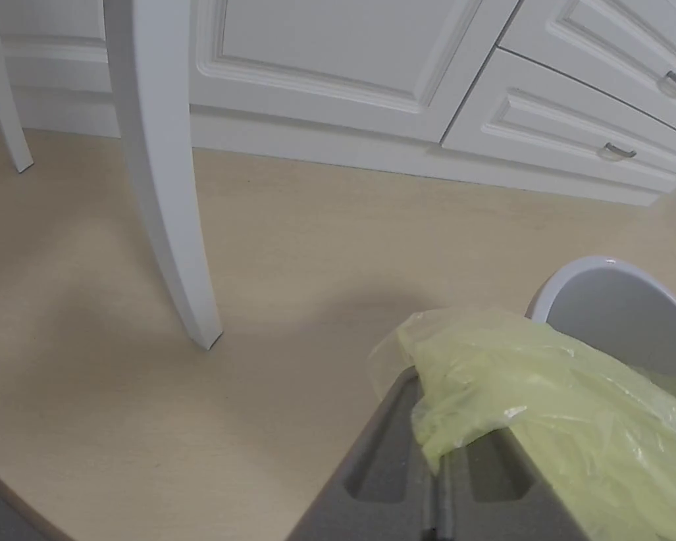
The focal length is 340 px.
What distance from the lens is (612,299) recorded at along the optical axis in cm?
22.5

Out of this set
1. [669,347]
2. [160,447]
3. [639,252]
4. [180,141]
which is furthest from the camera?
[639,252]

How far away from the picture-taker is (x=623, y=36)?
0.292m

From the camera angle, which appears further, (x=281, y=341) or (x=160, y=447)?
(x=281, y=341)

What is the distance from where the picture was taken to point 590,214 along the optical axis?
0.632 meters

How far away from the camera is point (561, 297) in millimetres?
197

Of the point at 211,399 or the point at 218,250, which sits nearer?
the point at 211,399

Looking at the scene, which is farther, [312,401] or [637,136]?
[637,136]

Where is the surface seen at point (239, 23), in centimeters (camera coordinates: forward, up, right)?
(32.1, 26.1, -12.5)

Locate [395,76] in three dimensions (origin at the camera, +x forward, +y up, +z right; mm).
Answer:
(385, 245, 64)

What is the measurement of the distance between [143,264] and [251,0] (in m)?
0.312

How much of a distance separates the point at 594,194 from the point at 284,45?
29.59 inches

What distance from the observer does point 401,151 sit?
509mm

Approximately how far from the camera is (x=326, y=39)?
0.341 metres

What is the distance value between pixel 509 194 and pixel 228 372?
22.10 inches

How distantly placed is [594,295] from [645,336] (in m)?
0.078

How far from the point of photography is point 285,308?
0.400 metres

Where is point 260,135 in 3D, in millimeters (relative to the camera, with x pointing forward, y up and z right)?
(472, 187, -117)

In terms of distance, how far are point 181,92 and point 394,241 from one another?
381 millimetres

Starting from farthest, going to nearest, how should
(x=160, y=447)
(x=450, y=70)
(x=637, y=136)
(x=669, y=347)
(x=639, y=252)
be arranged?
(x=639, y=252)
(x=637, y=136)
(x=450, y=70)
(x=160, y=447)
(x=669, y=347)

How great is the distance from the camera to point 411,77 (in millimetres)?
384

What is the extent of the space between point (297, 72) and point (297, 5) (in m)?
0.086

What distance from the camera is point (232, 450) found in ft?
1.033
